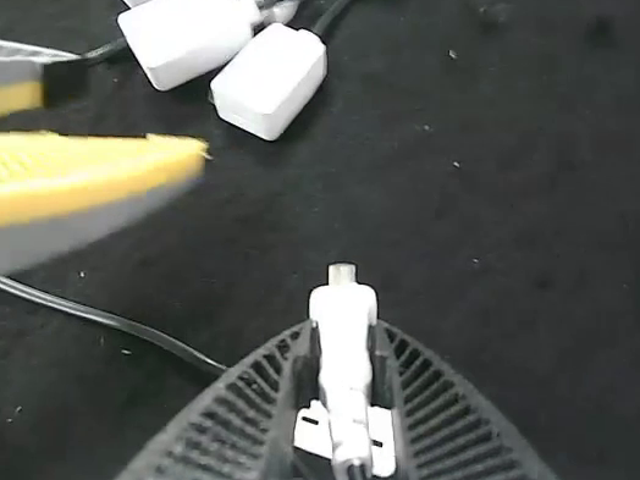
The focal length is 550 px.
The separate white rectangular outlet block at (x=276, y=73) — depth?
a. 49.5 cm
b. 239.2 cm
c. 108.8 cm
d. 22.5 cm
d
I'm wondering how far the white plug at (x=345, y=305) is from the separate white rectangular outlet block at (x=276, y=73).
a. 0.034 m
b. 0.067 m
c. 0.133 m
c
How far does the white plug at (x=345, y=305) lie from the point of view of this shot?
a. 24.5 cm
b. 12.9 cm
b
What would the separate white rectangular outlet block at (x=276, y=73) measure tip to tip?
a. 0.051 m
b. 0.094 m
a
